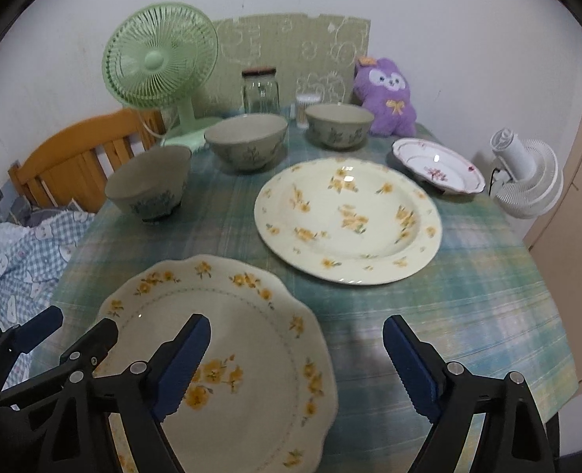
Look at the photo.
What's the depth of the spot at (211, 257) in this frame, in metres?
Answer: Estimated at 0.204 m.
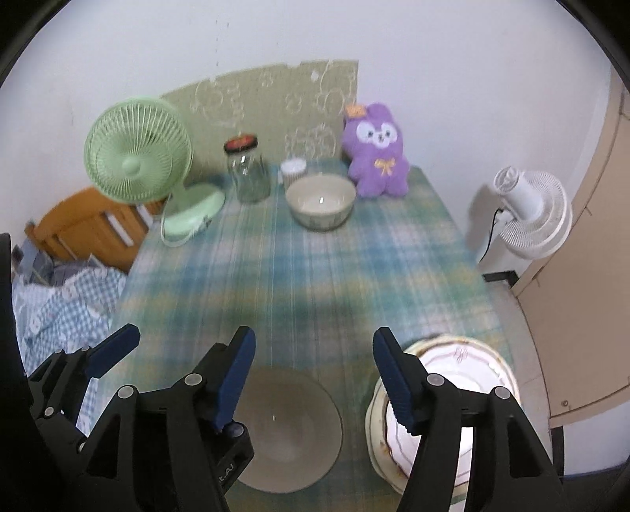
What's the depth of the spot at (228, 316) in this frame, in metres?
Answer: Estimated at 0.354 m.
